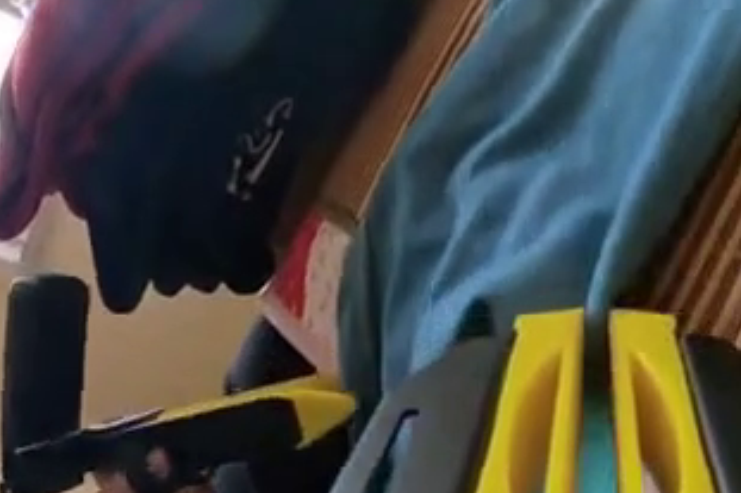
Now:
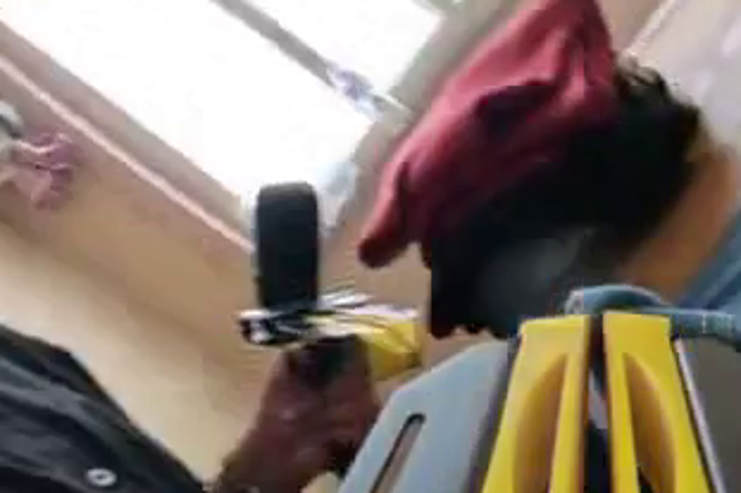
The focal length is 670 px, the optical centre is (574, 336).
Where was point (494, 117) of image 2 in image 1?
out of view
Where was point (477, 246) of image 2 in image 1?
[134, 163]
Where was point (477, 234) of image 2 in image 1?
[127, 147]
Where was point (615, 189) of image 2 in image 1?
[319, 36]
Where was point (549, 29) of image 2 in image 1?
out of view
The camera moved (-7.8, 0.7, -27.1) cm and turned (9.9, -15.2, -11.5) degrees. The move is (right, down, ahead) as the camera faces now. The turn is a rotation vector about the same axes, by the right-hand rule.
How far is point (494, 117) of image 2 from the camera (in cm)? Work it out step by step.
In image 1: out of view, so can't triangulate
Estimated depth ~ 77.5 cm
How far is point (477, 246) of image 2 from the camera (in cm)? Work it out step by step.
In image 1: (134, 163)
Lens distortion: too large to triangulate
Estimated depth ~ 87.9 cm
